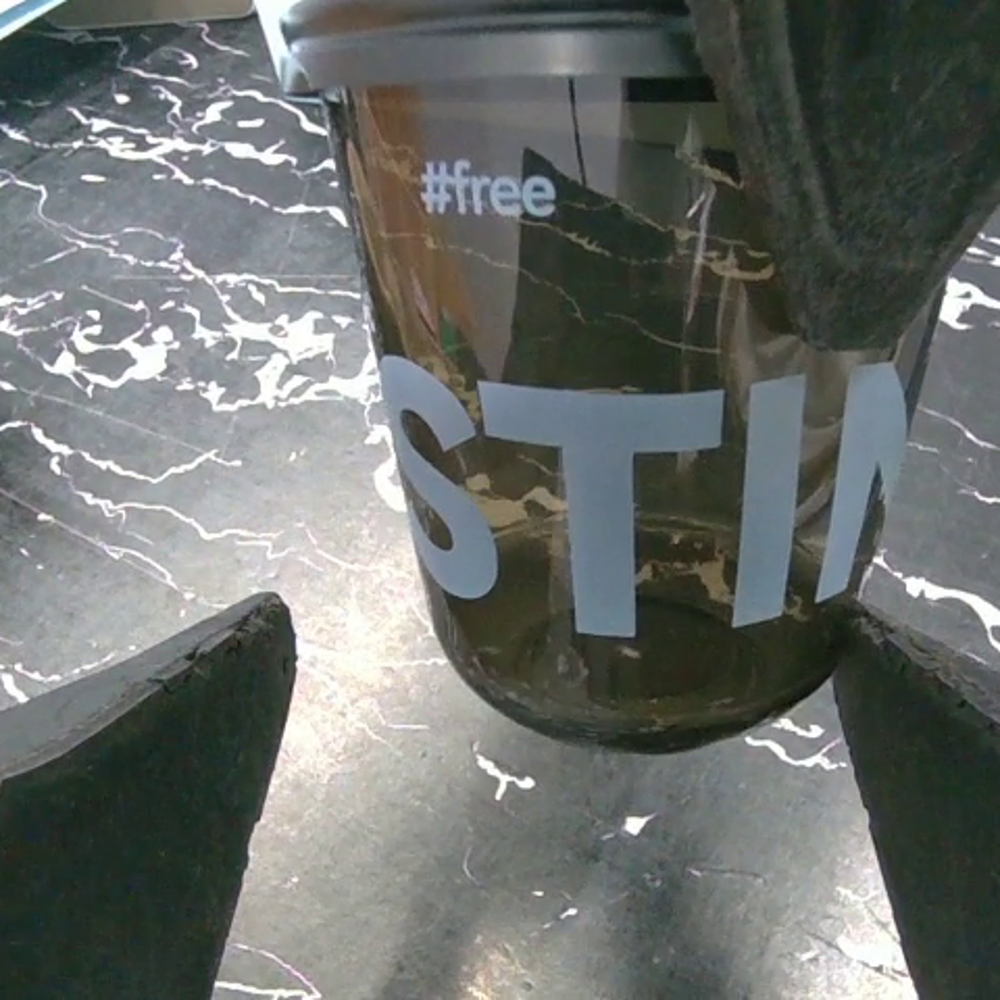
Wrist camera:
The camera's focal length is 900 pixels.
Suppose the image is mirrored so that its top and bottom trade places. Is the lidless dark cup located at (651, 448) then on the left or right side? right
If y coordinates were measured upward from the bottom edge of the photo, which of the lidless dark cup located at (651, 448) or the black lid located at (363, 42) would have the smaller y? the lidless dark cup
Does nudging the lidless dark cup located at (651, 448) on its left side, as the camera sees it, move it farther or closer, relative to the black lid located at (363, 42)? farther
